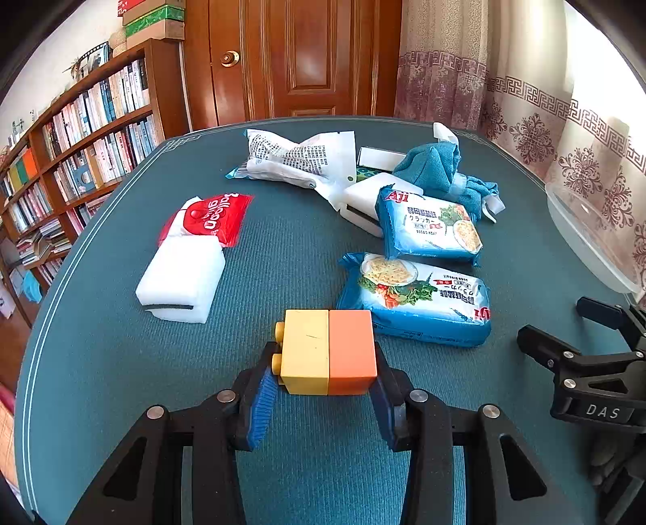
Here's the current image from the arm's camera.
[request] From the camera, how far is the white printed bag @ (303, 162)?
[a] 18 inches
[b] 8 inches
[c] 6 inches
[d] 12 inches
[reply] b
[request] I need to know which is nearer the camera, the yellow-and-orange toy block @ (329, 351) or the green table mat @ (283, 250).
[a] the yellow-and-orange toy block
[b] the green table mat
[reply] a
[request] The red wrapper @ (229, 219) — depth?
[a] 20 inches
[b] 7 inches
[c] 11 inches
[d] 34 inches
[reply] b
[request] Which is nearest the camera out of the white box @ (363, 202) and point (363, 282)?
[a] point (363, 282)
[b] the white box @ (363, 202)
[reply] a
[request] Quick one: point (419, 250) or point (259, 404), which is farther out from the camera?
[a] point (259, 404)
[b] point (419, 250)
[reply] b
